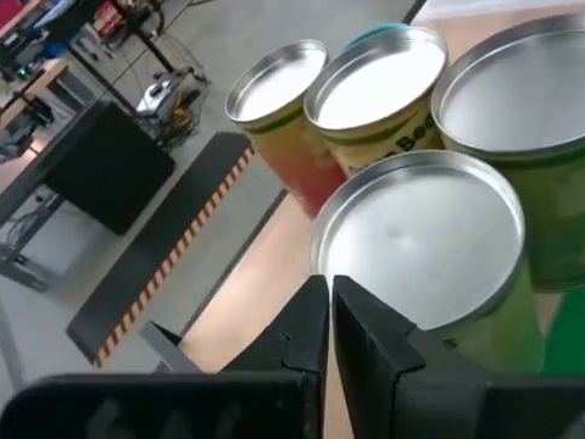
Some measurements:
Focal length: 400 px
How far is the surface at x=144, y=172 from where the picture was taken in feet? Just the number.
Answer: 7.6
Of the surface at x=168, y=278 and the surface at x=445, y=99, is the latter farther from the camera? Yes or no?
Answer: No.
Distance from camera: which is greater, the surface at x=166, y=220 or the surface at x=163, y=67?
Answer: surface at x=163, y=67
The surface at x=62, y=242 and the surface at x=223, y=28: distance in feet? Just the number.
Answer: 7.4
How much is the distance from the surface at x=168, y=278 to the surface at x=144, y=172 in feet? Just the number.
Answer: 2.5
